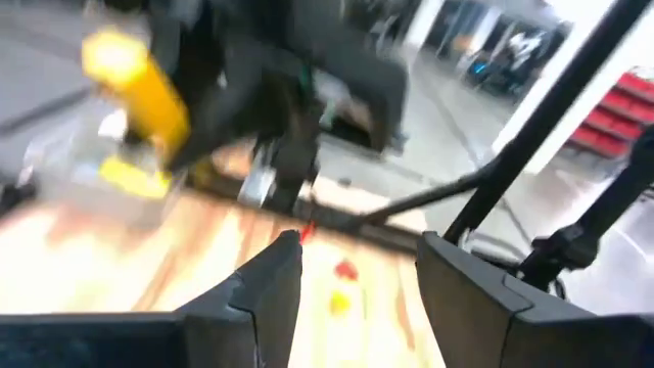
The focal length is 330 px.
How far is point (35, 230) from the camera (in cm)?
45.7
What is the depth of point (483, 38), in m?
5.193
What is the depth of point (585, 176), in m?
5.018
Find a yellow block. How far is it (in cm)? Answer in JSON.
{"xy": [119, 65], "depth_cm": 13.6}
